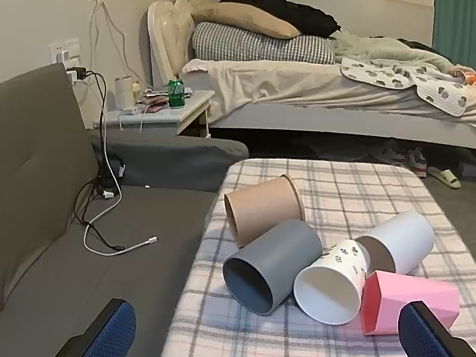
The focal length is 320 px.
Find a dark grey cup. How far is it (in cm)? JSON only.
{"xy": [293, 241], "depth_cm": 34.7}
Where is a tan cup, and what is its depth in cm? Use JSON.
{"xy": [258, 208], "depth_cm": 40.0}
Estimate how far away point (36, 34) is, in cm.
72.5
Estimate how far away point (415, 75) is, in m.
1.513
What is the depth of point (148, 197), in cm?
94.6
